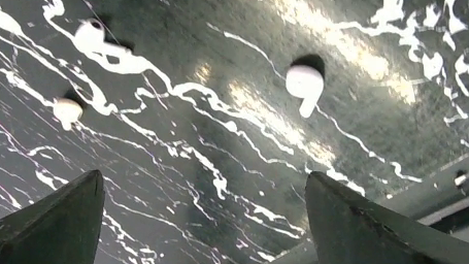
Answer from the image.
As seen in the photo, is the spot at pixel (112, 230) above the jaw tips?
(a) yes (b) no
b
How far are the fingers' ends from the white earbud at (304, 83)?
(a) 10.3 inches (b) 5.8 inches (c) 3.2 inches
c
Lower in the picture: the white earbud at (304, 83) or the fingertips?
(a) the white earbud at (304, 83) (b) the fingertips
b
